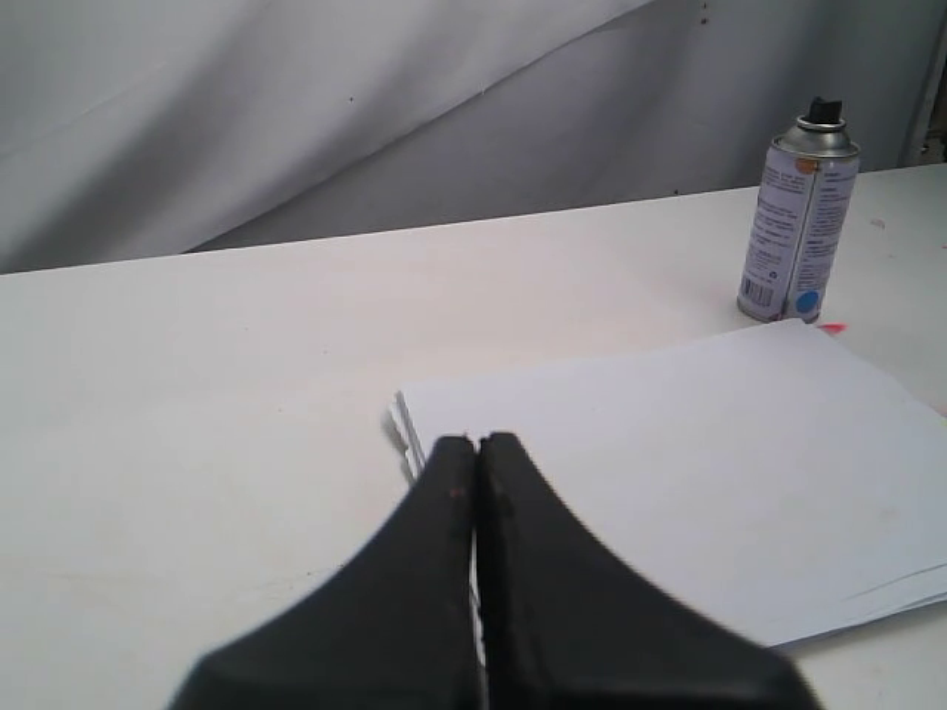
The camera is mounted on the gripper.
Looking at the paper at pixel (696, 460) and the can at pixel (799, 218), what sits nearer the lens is the paper.
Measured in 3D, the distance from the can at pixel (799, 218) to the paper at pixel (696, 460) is 21.5 cm.
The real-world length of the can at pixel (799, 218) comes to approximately 16.3 cm.
